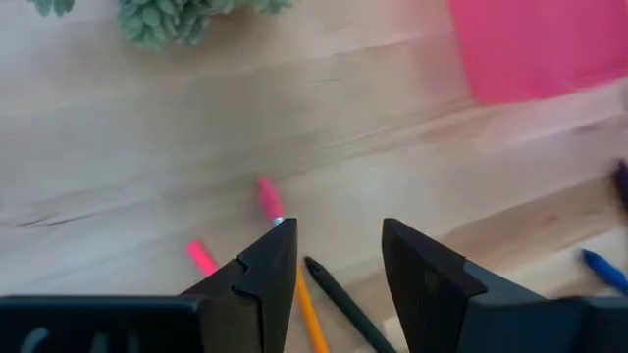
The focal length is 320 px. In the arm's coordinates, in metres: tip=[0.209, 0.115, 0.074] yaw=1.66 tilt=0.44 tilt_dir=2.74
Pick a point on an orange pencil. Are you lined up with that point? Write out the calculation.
Orange pencil: pixel (309, 316)
Going straight down, the gripper lands at: (300, 214)
Gap right in the image ≈ 0.005 m
Gap up in the image ≈ -0.064 m
Image right, in the arm's axes = (cos(yaw), sin(yaw)) = (cos(1.66), sin(1.66)) = (-0.089, 0.996)
Image up, in the arm's axes = (-sin(yaw), cos(yaw)) = (-0.996, -0.089)
Move = gap right * image right + gap up * image up = 0.005 * (-0.089, 0.996) + (-0.064) * (-0.996, -0.089) = (0.063, 0.011) m
Target = tip + move = (0.209, 0.115) + (0.063, 0.011) = (0.272, 0.126) m
Distance to move = sqrt(0.063^2 + 0.011^2) = 0.064 m
Lined up (within 0.02 m)? 0.064 >= 0.02, so no
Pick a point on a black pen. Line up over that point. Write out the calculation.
Black pen: pixel (342, 304)
Going straight down, the gripper lands at: (300, 214)
Gap right in the image ≈ 0.027 m
Gap up in the image ≈ -0.059 m
Image right, in the arm's axes = (cos(yaw), sin(yaw)) = (cos(1.66), sin(1.66)) = (-0.089, 0.996)
Image up, in the arm's axes = (-sin(yaw), cos(yaw)) = (-0.996, -0.089)
Move = gap right * image right + gap up * image up = 0.027 * (-0.089, 0.996) + (-0.059) * (-0.996, -0.089) = (0.056, 0.032) m
Target = tip + move = (0.209, 0.115) + (0.056, 0.032) = (0.265, 0.147) m
Distance to move = sqrt(0.056^2 + 0.032^2) = 0.064 m
Lined up before the move (within 0.02 m)? 0.064 >= 0.02, so no
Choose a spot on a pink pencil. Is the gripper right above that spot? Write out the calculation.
Pink pencil: pixel (202, 258)
Going straight down, the gripper lands at: (300, 214)
Gap right in the image ≈ -0.059 m
Gap up in the image ≈ -0.025 m
Image right, in the arm's axes = (cos(yaw), sin(yaw)) = (cos(1.66), sin(1.66)) = (-0.089, 0.996)
Image up, in the arm's axes = (-sin(yaw), cos(yaw)) = (-0.996, -0.089)
Move = gap right * image right + gap up * image up = -0.059 * (-0.089, 0.996) + (-0.025) * (-0.996, -0.089) = (0.030, -0.057) m
Target = tip + move = (0.209, 0.115) + (0.030, -0.057) = (0.239, 0.058) m
Distance to move = sqrt(0.030^2 + (-0.057)^2) = 0.064 m
Lined up (within 0.02 m)? 0.064 >= 0.02, so no
